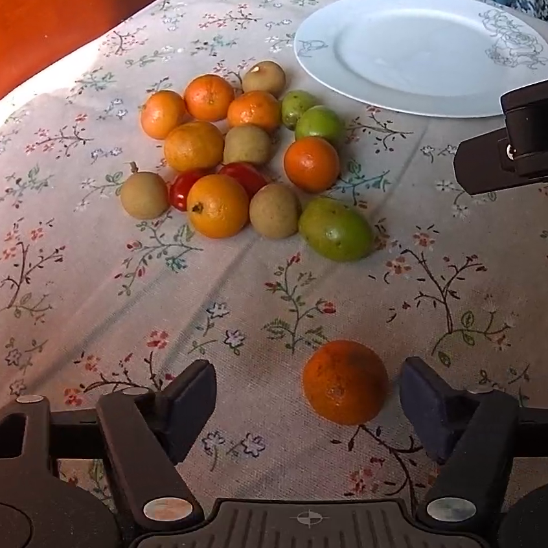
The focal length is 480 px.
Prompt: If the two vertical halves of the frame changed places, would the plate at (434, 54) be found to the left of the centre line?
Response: Yes.

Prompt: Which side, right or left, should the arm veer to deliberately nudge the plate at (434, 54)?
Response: Right.

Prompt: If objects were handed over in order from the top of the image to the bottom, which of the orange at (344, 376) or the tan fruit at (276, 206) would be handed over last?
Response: The orange.

